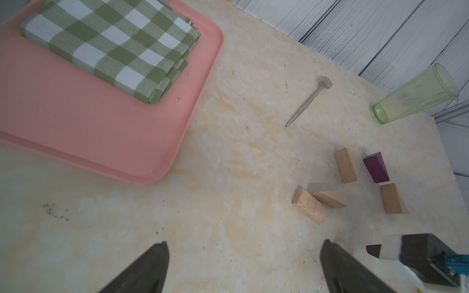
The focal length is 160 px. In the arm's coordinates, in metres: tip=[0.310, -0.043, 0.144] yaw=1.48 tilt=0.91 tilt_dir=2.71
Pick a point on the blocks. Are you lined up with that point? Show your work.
Blocks: pixel (346, 165)
Where the gripper would land if lowered vertically: (196, 230)
Offset right in the picture ≈ 0.279 m
Offset up in the picture ≈ 0.104 m
Picture right, in the arm's axes = (cos(yaw), sin(yaw)) = (cos(1.48), sin(1.48)) = (0.091, 0.996)
Picture up, in the arm's axes = (-sin(yaw), cos(yaw)) = (-0.996, 0.091)
Move = offset right × picture right + offset up × picture up = 0.279 × (0.091, 0.996) + 0.104 × (-0.996, 0.091) = (-0.078, 0.287) m
Goal = tip + move = (0.310, -0.043) + (-0.078, 0.287) = (0.232, 0.244) m
Distance to move = √((-0.078)² + 0.287²) = 0.297 m
Lined up (within 0.02 m)? 0.297 ≥ 0.02, so no
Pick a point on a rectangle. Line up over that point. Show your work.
Rectangle: pixel (309, 206)
Where the gripper would land if lowered vertically: (196, 230)
Offset right in the picture ≈ 0.181 m
Offset up in the picture ≈ 0.030 m
Picture right, in the arm's axes = (cos(yaw), sin(yaw)) = (cos(1.48), sin(1.48)) = (0.091, 0.996)
Picture up, in the arm's axes = (-sin(yaw), cos(yaw)) = (-0.996, 0.091)
Move = offset right × picture right + offset up × picture up = 0.181 × (0.091, 0.996) + 0.030 × (-0.996, 0.091) = (-0.013, 0.183) m
Goal = tip + move = (0.310, -0.043) + (-0.013, 0.183) = (0.297, 0.140) m
Distance to move = √((-0.013)² + 0.183²) = 0.183 m
Lined up before the move (within 0.02 m)? 0.183 ≥ 0.02, so no
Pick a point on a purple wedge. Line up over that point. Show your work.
Purple wedge: pixel (376, 167)
Where the gripper would land if lowered vertically: (196, 230)
Offset right in the picture ≈ 0.372 m
Offset up in the picture ≈ 0.107 m
Picture right, in the arm's axes = (cos(yaw), sin(yaw)) = (cos(1.48), sin(1.48)) = (0.091, 0.996)
Picture up, in the arm's axes = (-sin(yaw), cos(yaw)) = (-0.996, 0.091)
Move = offset right × picture right + offset up × picture up = 0.372 × (0.091, 0.996) + 0.107 × (-0.996, 0.091) = (-0.073, 0.380) m
Goal = tip + move = (0.310, -0.043) + (-0.073, 0.380) = (0.237, 0.337) m
Distance to move = √((-0.073)² + 0.380²) = 0.387 m
Lined up before the move (within 0.02 m)? 0.387 ≥ 0.02, so no
